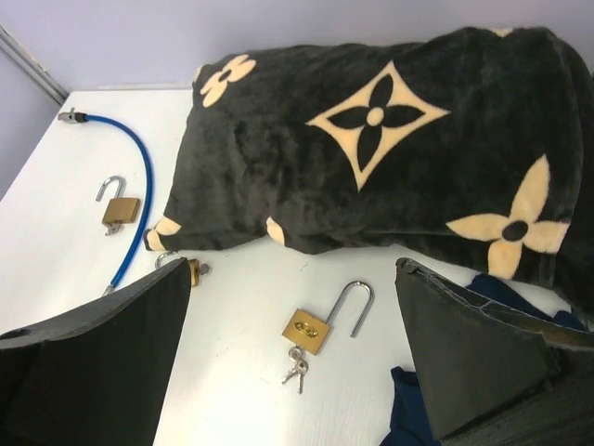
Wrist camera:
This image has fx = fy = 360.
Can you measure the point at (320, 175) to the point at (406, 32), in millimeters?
337 mm
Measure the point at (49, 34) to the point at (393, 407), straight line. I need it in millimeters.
998 mm
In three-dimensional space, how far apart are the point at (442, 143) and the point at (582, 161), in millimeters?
150 mm
